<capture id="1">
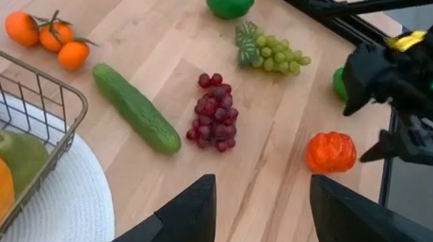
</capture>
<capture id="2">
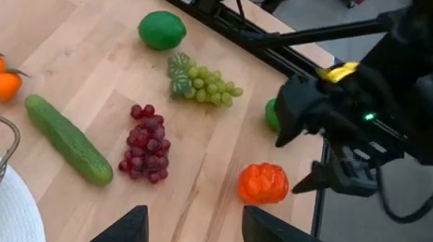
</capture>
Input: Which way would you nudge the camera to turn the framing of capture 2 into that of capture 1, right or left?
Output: left
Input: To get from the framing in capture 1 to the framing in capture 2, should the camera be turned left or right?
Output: right
